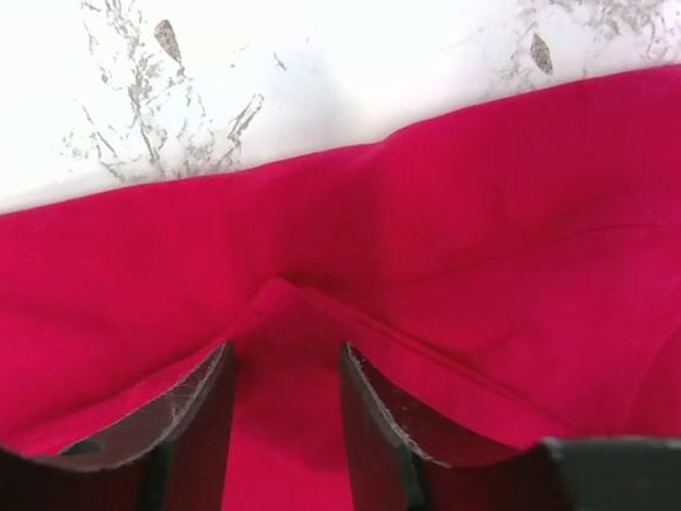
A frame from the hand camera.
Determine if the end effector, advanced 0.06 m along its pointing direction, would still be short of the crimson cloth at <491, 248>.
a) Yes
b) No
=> b) No
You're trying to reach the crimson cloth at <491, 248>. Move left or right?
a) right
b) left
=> a) right
